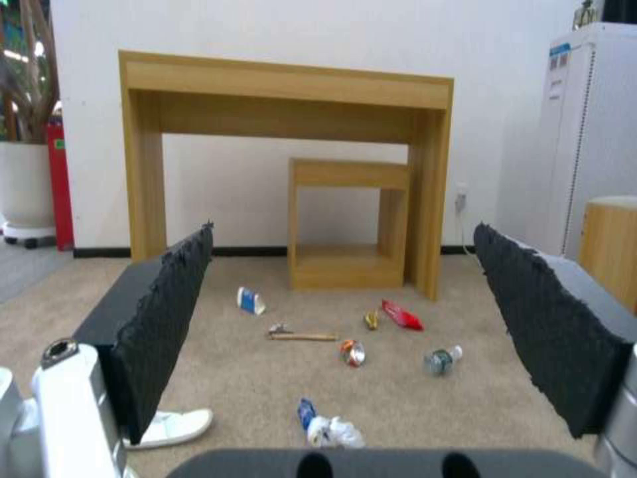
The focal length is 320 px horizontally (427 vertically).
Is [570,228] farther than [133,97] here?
Yes

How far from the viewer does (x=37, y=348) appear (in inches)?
41.61

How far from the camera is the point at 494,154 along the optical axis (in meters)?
2.135

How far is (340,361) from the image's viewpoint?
1.066 metres

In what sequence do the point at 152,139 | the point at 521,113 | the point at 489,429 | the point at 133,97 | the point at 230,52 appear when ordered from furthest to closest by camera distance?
the point at 521,113, the point at 230,52, the point at 152,139, the point at 133,97, the point at 489,429

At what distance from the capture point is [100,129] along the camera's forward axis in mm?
1738

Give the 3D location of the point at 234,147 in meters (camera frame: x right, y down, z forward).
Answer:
(-0.500, -0.415, 1.888)

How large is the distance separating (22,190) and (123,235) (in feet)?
2.072

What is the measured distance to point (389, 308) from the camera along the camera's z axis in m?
1.372

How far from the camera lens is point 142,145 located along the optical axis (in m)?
1.321

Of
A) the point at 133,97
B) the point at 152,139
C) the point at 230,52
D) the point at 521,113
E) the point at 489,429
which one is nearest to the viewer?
the point at 489,429

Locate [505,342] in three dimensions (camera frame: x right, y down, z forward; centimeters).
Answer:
(71.8, 29.6, 121.3)

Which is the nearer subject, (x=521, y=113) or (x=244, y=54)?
(x=244, y=54)

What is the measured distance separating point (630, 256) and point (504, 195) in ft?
3.107

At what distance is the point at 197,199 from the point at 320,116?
82.6cm

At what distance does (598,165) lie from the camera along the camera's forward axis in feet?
5.294

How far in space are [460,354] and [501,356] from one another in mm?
181

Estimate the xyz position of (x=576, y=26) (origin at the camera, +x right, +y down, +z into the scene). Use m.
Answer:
(1.346, -0.836, 1.642)

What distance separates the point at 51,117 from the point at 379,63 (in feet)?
6.765

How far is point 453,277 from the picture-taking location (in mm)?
1816

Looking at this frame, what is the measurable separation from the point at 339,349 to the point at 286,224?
3.205ft

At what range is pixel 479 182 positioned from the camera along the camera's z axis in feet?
7.063

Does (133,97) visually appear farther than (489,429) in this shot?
Yes
